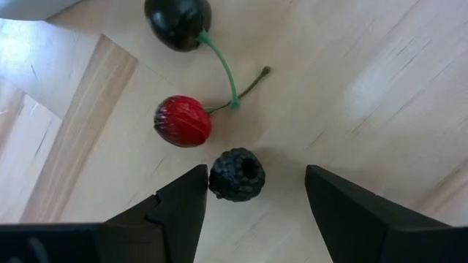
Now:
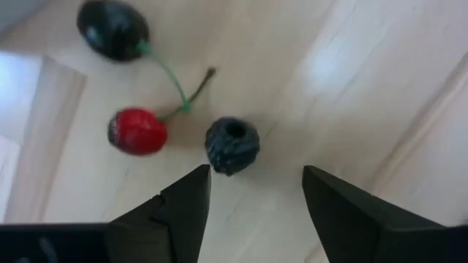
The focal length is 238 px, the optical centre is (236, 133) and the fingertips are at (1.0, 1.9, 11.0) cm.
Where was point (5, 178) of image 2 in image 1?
[41, 154]
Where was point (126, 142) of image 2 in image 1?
[172, 129]
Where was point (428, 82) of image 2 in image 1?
out of view
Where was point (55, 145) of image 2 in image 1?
[95, 124]
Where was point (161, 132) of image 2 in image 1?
[207, 124]
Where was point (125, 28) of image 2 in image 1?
[191, 15]
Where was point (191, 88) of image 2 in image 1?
[243, 84]
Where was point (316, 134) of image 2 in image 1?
[364, 149]
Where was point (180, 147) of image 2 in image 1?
[222, 145]
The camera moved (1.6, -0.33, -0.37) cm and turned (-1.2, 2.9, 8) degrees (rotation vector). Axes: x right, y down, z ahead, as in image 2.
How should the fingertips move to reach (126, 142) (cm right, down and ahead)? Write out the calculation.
In image 1: (172, 129)
Lens distortion: small
With the camera's turn undone = (172, 129) rotated by (1.2, -2.9, -8) degrees = (159, 134)
Shift in x = 159 - 126 = 33 px
Pixels from centre = 159 - 236 = -77 px
Depth = (focal length * move right - pixels from centre * move ahead) / shift = (238 * 1.6 - (-77) * (-0.37)) / 33 = (380.8 - 28.49) / 33 = 352.31 / 33 = 10.7 cm
Right of the camera = (x - centre x) * depth / focal length = (126 - 236) * 10.7 / 238 = -4.9 cm
Down from the camera = (y - centre y) * depth / focal length = (142 - 133) * 10.7 / 238 = 0.4 cm
Offset = (right, down, depth) - fingertips = (-4.9, 0.4, 10.7) - (1.0, 1.9, 11.0) = (-5.9, -1.5, -0.3) cm
Between the fingers? no
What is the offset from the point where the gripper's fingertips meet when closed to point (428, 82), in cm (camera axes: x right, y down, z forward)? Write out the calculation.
In image 1: out of view, so can't triangulate
Depth: about 11.5 cm
Right of the camera: about 9.5 cm
Down from the camera: about -2.5 cm
Offset = (right, down, depth) - fingertips = (9.5, -2.5, 11.5) - (1.0, 1.9, 11.0) = (8.5, -4.4, 0.5) cm
Between the fingers? no
